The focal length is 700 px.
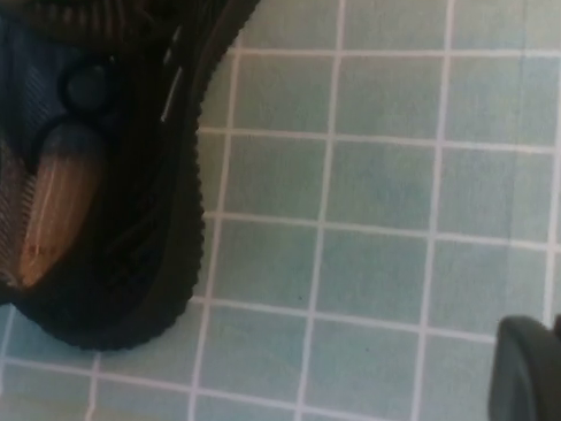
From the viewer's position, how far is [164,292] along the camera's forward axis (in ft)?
1.007

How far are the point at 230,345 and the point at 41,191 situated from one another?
0.345ft

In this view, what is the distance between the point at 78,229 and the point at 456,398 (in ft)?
0.565

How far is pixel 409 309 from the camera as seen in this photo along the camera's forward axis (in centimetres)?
29.7

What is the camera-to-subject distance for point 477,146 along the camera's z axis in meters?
0.304

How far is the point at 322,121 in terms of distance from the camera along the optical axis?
1.056 ft

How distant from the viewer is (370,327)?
0.982 ft

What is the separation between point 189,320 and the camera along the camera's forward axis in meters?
0.318

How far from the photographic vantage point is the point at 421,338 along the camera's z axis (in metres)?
0.294

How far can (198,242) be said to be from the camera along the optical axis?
1.048 ft

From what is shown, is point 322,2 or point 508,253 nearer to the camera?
point 508,253

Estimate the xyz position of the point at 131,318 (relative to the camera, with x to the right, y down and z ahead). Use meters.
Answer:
(-0.065, 0.047, 0.304)

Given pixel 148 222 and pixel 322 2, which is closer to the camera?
pixel 148 222

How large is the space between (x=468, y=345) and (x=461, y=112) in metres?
0.101

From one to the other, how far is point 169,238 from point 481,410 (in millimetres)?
149

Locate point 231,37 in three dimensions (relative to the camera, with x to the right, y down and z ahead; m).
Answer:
(-0.023, -0.081, 0.334)

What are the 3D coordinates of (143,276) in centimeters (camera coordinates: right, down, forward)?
(-5.9, 2.9, 30.1)

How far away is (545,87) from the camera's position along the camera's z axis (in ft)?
0.993

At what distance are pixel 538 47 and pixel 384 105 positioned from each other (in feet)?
0.227

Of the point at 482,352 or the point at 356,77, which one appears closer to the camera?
the point at 482,352

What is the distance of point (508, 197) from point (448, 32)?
0.260 ft
